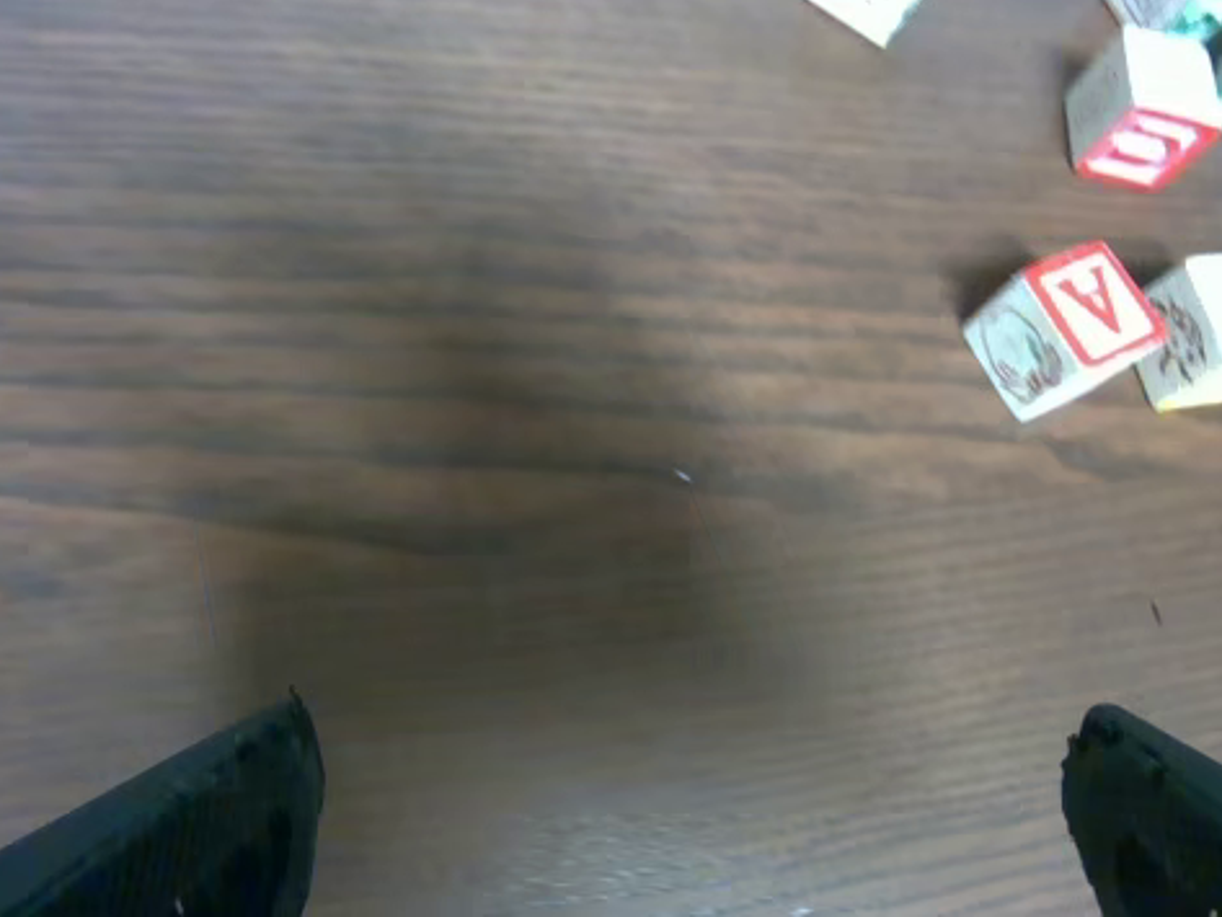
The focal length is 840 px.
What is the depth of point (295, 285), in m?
0.192
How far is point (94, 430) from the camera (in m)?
0.171
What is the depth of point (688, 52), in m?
0.243
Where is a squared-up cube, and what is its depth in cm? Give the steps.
Location: (1065, 326)
Endpoints: (1025, 268), (1097, 384)
Size in the image = √((1097 - 1025)² + (384 - 268)²) = 137 px
Actual size ≈ 3.3 cm
Depth = focal length · actual size / size in the image = 840 · 3.3 / 137 = 20.2 cm
